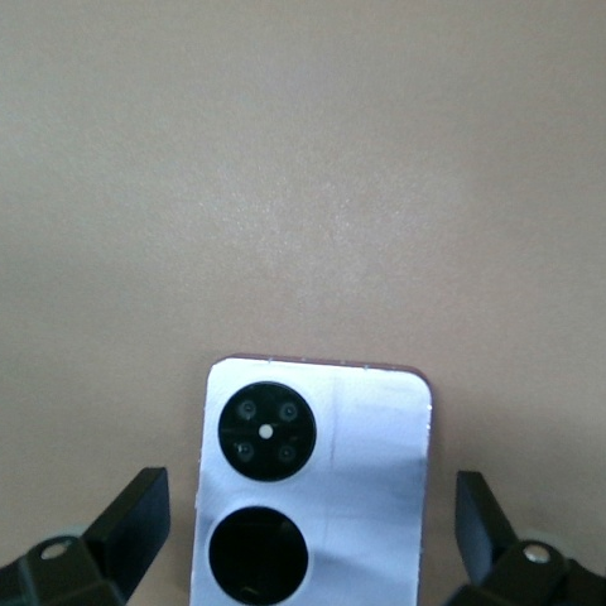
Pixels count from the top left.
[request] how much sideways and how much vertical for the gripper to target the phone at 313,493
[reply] 0.1 cm to the left / 0.1 cm down
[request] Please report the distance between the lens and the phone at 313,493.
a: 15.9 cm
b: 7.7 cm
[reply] a
